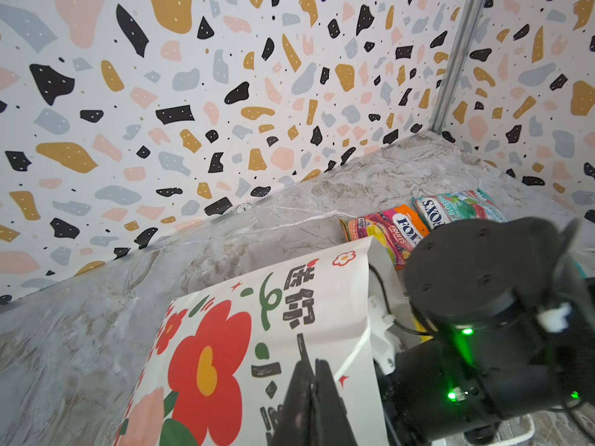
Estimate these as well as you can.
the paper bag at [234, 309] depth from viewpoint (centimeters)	18.4
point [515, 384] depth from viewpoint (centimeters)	12.9
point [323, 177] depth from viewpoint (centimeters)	62.3
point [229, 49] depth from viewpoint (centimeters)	41.6
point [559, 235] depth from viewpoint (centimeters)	10.0
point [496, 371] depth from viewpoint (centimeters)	12.7
